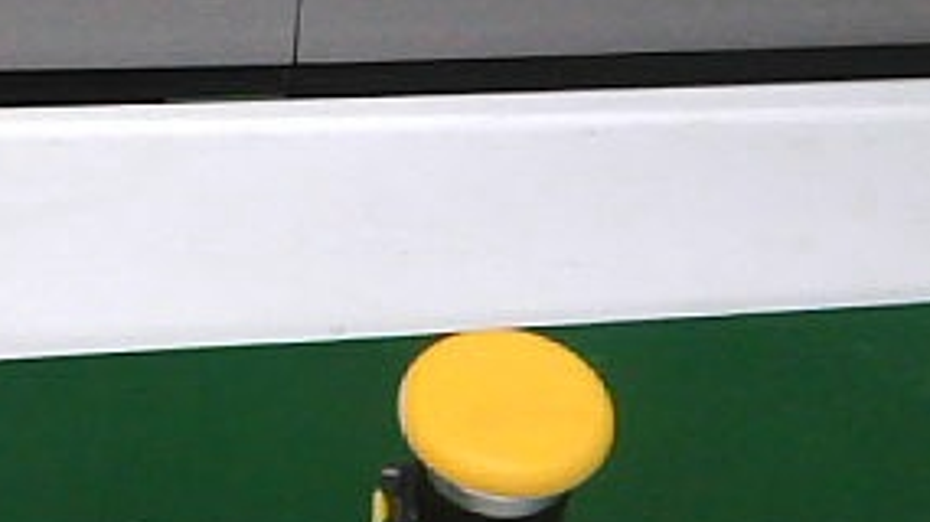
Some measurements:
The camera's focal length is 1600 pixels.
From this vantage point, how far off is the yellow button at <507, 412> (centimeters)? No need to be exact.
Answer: 28
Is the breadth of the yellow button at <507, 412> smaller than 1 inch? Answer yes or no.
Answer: no
